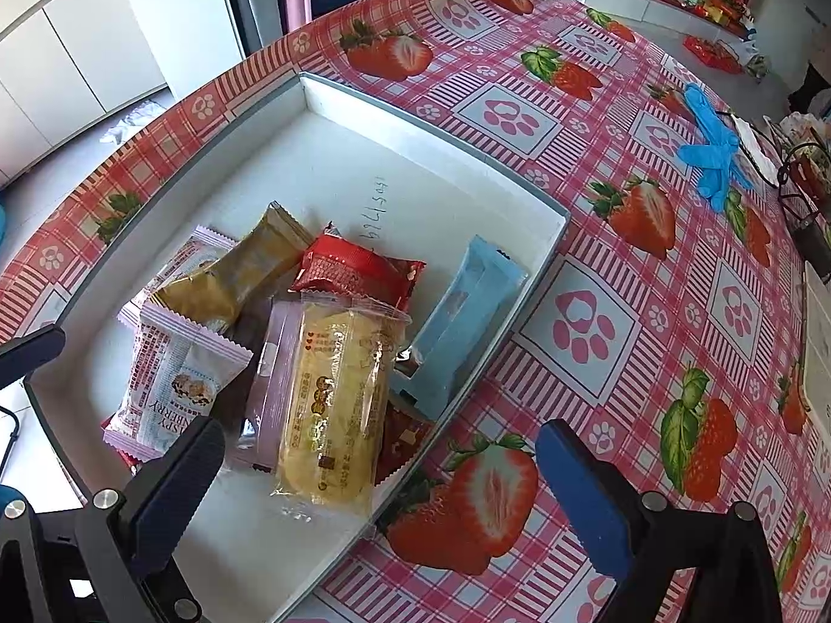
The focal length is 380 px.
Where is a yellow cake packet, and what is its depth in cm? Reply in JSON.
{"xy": [338, 390], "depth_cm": 14.3}
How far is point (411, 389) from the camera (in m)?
0.177
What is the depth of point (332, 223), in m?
0.217
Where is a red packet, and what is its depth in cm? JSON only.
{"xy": [355, 266], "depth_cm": 17.8}
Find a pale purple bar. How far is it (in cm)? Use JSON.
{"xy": [278, 377], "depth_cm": 17.4}
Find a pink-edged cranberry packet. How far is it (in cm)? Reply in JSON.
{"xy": [174, 377], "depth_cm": 15.1}
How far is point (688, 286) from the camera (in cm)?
20.9
